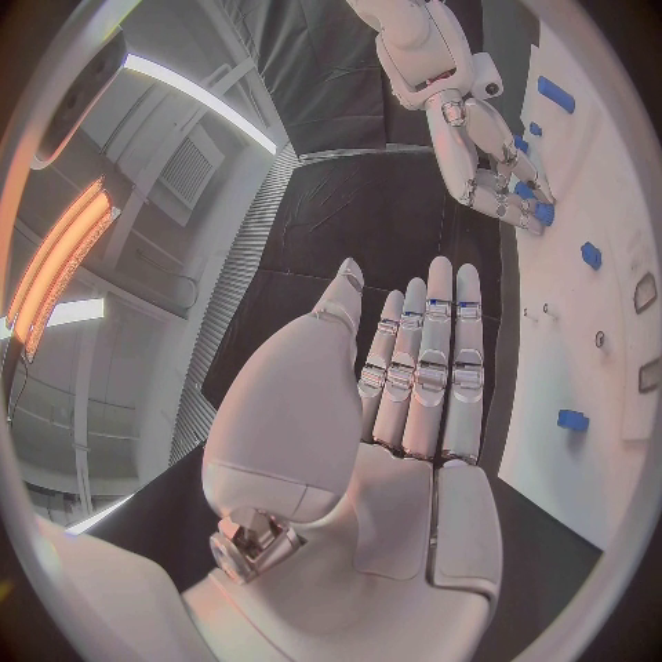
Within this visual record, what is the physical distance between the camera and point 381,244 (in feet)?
2.63

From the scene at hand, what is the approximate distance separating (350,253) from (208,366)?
1.10 meters

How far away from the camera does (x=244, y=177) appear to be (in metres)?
1.51

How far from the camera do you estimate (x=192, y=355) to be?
1.24 metres

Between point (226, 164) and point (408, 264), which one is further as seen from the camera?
point (226, 164)

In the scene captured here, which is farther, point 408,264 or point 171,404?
point 171,404

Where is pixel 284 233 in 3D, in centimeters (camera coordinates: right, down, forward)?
(-30.7, -50.7, 107.5)

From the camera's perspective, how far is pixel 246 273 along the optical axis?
1153 millimetres

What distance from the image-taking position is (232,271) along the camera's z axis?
1235mm

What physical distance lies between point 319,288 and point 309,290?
0.179ft

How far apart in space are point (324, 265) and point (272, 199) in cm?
78.3

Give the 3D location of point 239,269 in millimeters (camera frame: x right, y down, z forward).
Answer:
(-678, -375, 1202)

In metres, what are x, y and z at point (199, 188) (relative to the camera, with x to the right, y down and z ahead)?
(-1.386, -1.211, 1.392)

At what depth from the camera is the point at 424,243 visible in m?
0.72

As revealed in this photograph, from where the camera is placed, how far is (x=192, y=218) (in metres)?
1.47

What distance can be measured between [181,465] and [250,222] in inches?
54.78

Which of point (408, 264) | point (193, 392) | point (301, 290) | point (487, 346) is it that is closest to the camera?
point (487, 346)

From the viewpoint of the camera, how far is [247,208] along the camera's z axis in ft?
4.48

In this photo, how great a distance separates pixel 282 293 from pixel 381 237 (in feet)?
1.82

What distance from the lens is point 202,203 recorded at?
1.48m

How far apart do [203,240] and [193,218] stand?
1.085ft

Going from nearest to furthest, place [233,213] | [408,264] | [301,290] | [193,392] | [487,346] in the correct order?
[487,346], [408,264], [301,290], [193,392], [233,213]

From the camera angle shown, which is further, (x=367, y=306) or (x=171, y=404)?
(x=171, y=404)
